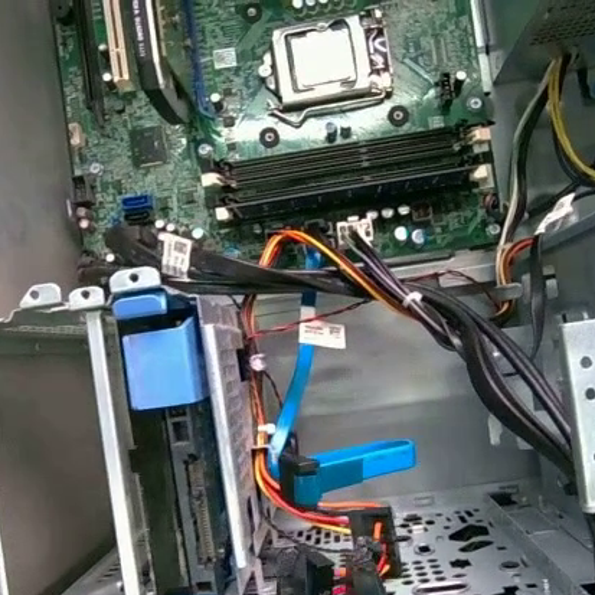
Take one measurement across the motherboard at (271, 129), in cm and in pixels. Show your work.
True size ≈ 23.9 cm
Edge pixels: (69, 129), (489, 129)
Size in pixels = 489 - 69 = 420 px
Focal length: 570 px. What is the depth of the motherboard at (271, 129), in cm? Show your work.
Depth = focal length · true size / size in pixels = 570 · 23.9 / 420 = 32.4 cm
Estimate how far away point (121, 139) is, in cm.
33.7
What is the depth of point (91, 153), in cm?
33.8
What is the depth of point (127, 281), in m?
0.19
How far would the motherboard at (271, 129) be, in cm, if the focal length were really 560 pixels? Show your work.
Depth = focal length · true size / size in pixels = 560 · 23.9 / 420 = 31.9 cm
